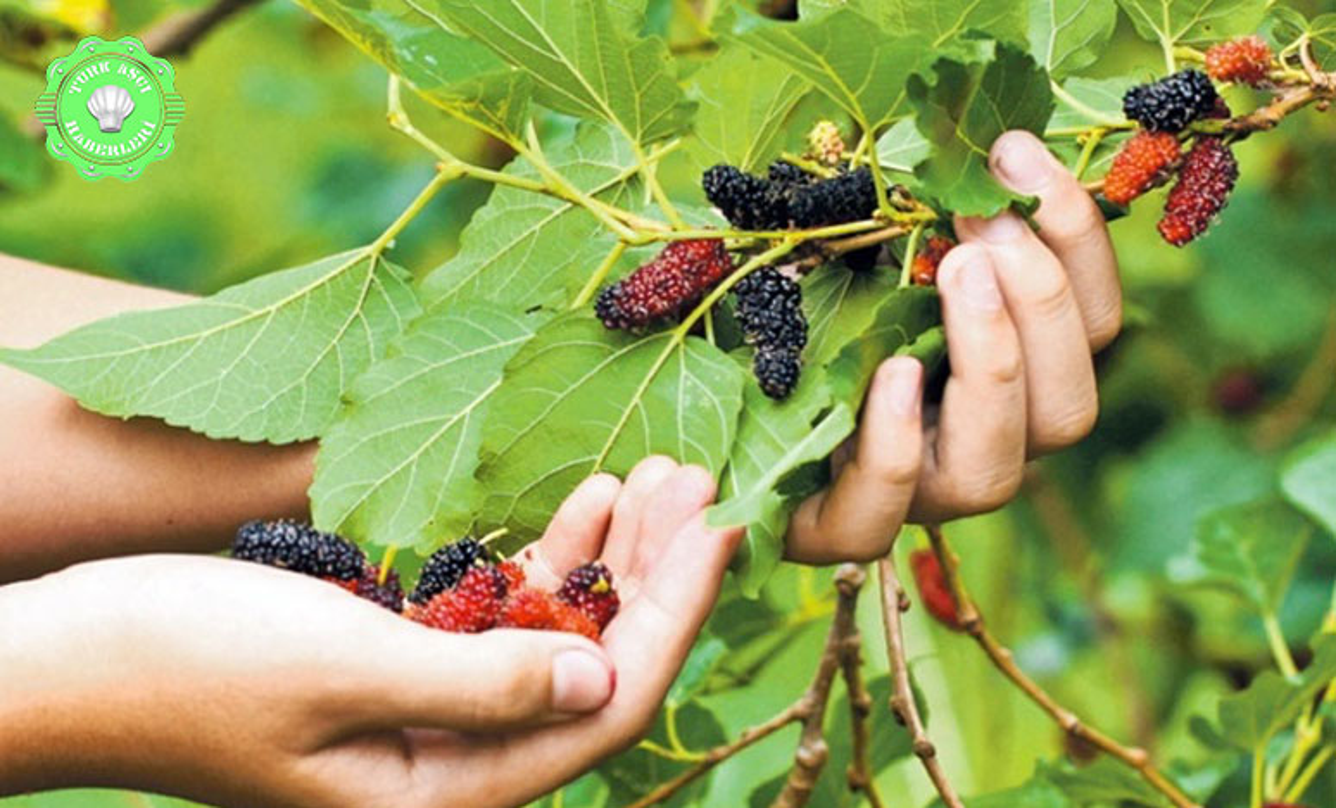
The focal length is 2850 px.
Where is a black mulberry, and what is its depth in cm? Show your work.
Pixel: (299, 549)
Endpoints: (237, 536), (365, 563)
Apparent size = √((365 - 237)² + (563 - 536)²) = 131 px
Physical size ≈ 2.8 cm
Distance = focal length · physical size / apparent size = 2850 · 2.8 / 131 = 60.9 cm
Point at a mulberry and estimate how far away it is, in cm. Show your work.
Pixel: (665, 284)
Endpoints: (599, 318), (727, 251)
Apparent size = √((727 - 599)² + (318 - 251)²) = 144 px
Physical size ≈ 3.1 cm
Distance = focal length · physical size / apparent size = 2850 · 3.1 / 144 = 61.4 cm
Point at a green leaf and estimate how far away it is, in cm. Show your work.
Pixel: (599, 415)
Endpoints: (482, 460), (734, 363)
Apparent size = √((734 - 482)² + (460 - 363)²) = 270 px
Physical size ≈ 5.8 cm
Distance = focal length · physical size / apparent size = 2850 · 5.8 / 270 = 61.2 cm
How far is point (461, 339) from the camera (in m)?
0.622
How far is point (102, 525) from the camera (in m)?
0.731
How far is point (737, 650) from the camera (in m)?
0.805
